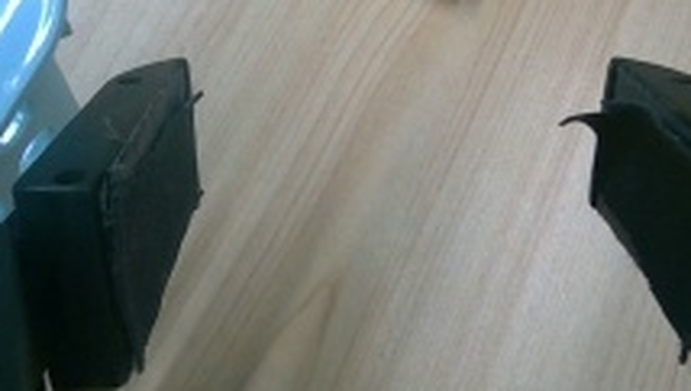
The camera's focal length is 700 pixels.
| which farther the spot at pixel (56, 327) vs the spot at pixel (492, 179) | The spot at pixel (492, 179) |
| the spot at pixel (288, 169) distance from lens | 17.2cm |
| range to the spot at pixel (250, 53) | 17.7cm |
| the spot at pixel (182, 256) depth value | 16.4cm |
